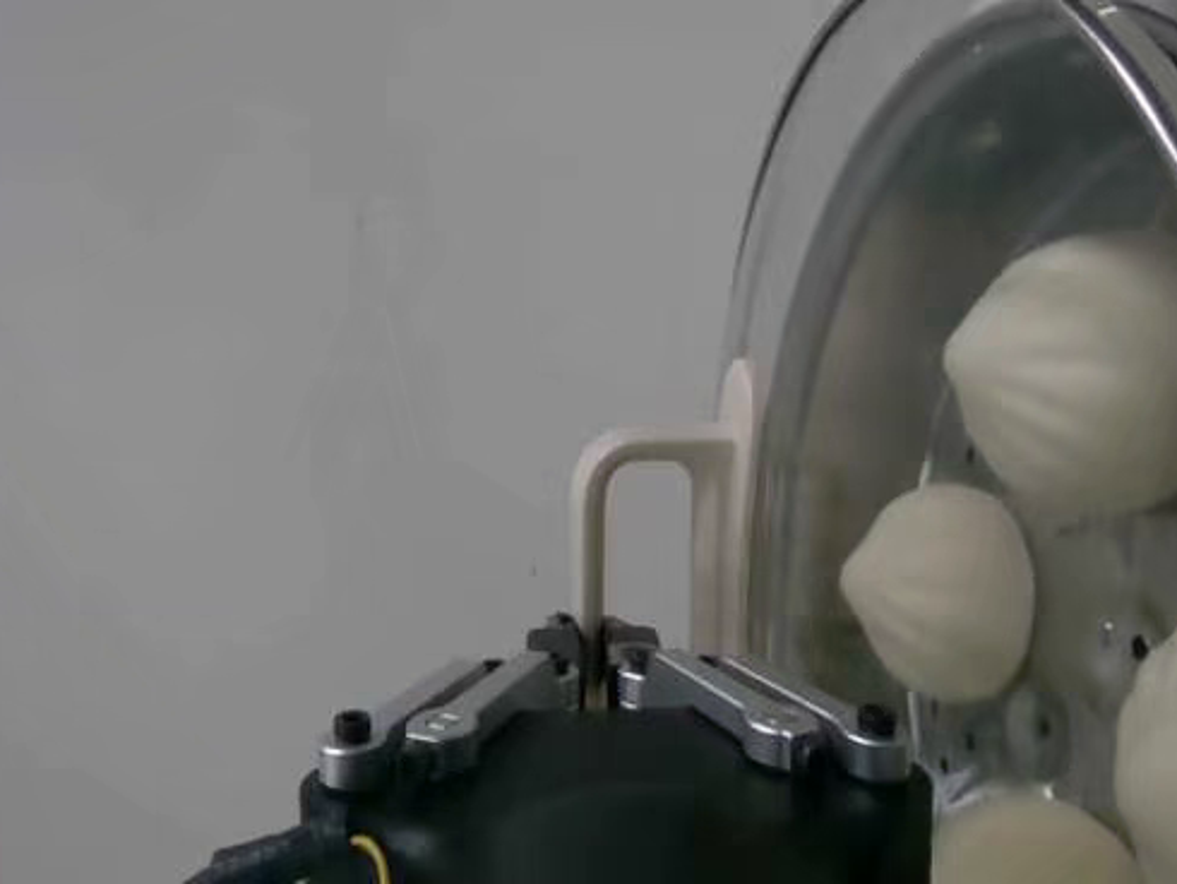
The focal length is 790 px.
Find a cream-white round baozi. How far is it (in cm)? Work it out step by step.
Location: (937, 565)
Opposite edges: (898, 501), (1000, 689)
Size in pixels = √((1000 - 898)² + (689 - 501)²) = 214 px
Physical size ≈ 7.0 cm
Depth = focal length × physical size / size in pixels = 790 × 7.0 / 214 = 25.8 cm
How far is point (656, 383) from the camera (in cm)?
53.4
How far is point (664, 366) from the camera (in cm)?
53.3
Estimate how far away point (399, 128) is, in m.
0.523
